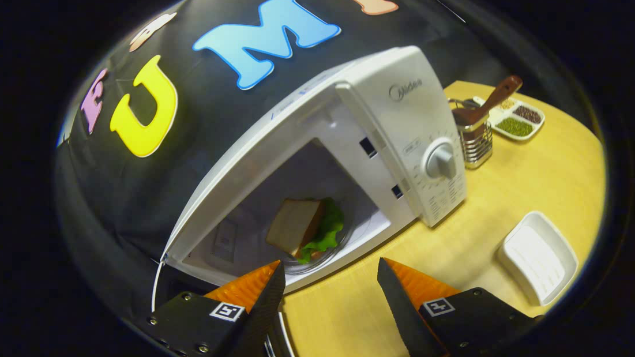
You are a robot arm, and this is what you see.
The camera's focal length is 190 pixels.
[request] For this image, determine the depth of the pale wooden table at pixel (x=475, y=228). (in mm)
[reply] 171 mm
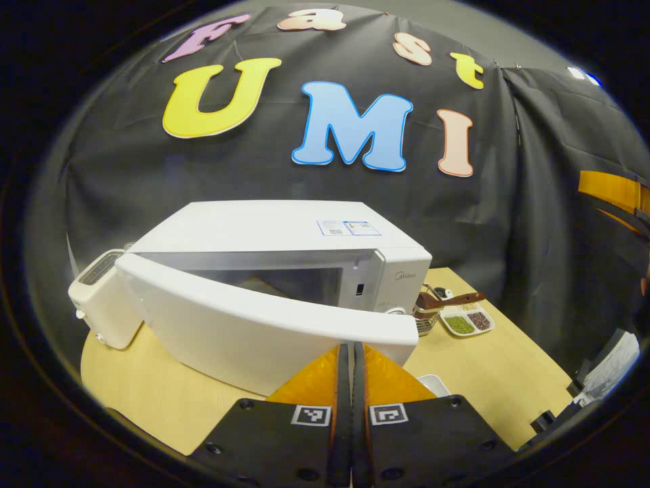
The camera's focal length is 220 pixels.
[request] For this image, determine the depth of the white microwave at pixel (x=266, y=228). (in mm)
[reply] 333 mm
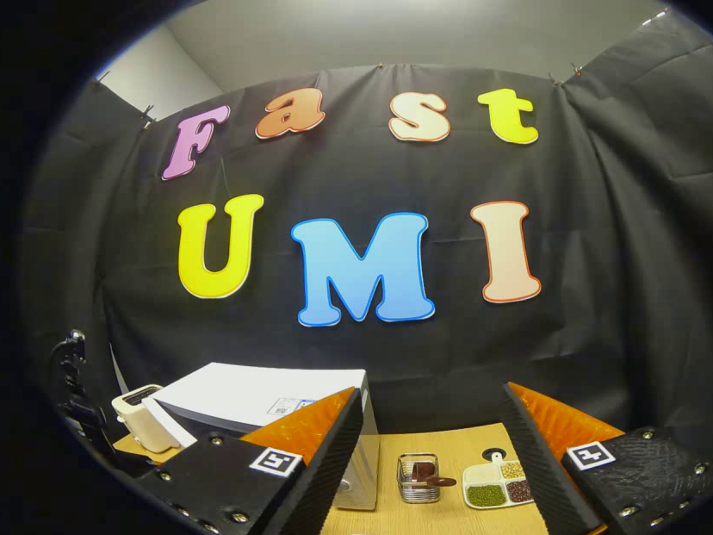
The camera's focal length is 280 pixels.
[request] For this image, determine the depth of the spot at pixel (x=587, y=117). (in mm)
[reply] 541 mm
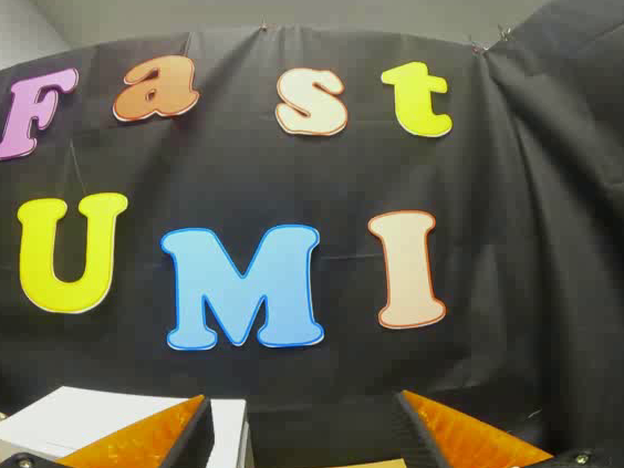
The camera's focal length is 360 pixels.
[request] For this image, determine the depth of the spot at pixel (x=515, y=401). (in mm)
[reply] 713 mm
